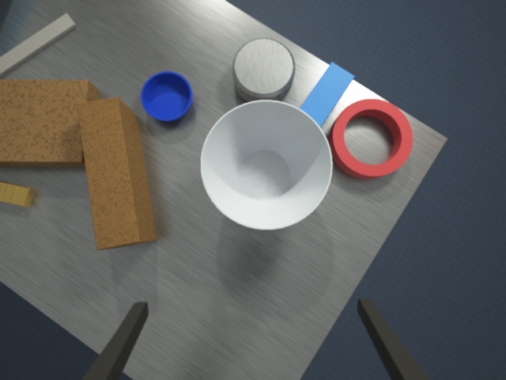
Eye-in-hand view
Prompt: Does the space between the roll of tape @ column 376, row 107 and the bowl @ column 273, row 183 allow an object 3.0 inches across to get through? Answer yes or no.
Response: No

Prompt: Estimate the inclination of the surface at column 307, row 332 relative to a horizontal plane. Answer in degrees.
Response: 0 deg

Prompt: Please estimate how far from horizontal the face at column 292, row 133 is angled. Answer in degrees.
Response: 63 deg

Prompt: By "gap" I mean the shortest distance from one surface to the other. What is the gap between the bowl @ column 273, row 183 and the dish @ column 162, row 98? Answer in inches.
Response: 3.1 inches

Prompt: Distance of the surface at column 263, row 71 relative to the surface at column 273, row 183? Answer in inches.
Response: 5.8 inches

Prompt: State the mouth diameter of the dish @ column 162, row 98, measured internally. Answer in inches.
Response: 2.5 inches

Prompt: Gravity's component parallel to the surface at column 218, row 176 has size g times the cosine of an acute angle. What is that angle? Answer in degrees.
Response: 26 deg

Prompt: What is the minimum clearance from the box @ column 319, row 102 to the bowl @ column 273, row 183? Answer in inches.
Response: 0.8 inches

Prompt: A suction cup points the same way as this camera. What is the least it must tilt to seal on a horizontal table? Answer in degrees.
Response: 7 deg

